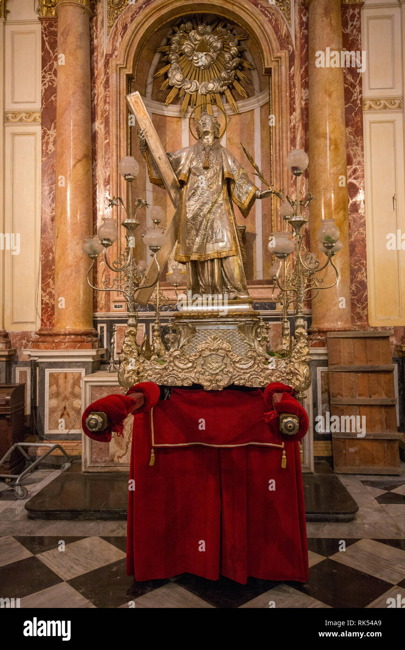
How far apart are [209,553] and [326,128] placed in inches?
175

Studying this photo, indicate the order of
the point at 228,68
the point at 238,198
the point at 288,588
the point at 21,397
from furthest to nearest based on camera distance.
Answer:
the point at 228,68 > the point at 21,397 > the point at 238,198 > the point at 288,588

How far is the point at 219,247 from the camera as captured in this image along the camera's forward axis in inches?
110

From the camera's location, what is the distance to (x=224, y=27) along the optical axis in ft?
17.5

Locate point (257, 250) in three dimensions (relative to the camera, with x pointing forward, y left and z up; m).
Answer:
(5.41, -0.73, 0.99)

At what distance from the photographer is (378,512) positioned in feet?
9.98

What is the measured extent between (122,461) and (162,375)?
1.80m

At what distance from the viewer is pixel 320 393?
4.23 m

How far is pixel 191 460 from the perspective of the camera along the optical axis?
7.17ft

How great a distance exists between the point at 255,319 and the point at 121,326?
2.63 metres

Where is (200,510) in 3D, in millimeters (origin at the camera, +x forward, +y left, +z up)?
(2148, 9, -981)

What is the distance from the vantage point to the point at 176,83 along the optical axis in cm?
543

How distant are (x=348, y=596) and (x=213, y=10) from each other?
6.14 meters

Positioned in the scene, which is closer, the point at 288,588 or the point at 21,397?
the point at 288,588

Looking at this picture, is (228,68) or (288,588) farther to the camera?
(228,68)

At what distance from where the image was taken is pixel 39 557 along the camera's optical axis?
8.05 ft

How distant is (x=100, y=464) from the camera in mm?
3789

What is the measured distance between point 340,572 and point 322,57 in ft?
16.7

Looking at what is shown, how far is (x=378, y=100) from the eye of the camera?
192 inches

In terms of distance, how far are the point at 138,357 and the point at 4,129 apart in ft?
14.2

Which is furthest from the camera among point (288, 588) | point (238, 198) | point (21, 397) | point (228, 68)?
point (228, 68)

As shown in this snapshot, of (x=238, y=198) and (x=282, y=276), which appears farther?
(x=282, y=276)

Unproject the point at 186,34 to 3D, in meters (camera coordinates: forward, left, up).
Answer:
(5.35, 0.21, 3.83)
